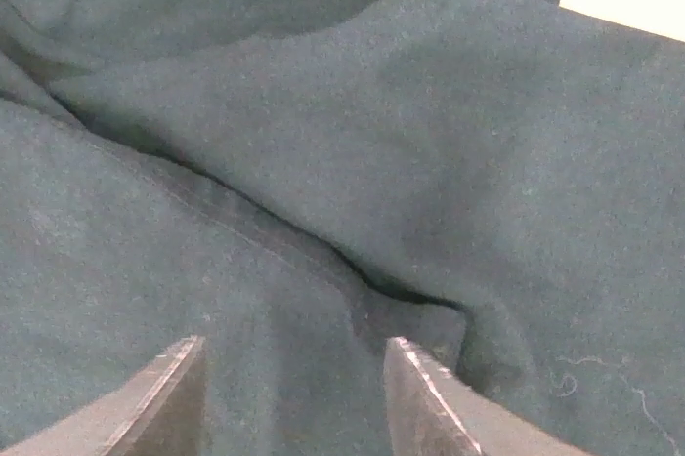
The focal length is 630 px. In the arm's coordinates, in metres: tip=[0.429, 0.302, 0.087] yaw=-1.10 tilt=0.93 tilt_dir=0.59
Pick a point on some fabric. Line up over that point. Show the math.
Fabric: at (67, 149)
Going straight down, the gripper lands at: (327, 340)
Offset right in the picture ≈ -0.083 m
Offset up in the picture ≈ 0.065 m
Picture right, in the arm's axes = (cos(yaw), sin(yaw)) = (cos(-1.10), sin(-1.10)) = (0.454, -0.891)
Picture up, in the arm's axes = (-sin(yaw), cos(yaw)) = (0.891, 0.454)
Move = offset right · picture right + offset up · picture up = -0.083 · (0.454, -0.891) + 0.065 · (0.891, 0.454) = (0.020, 0.103) m
Target = tip + move = (0.429, 0.302) + (0.020, 0.103) = (0.449, 0.405) m
Distance to move = √(0.020² + 0.103²) = 0.105 m
Lined up to begin with (within 0.02 m)? 0.105 ≥ 0.02, so no
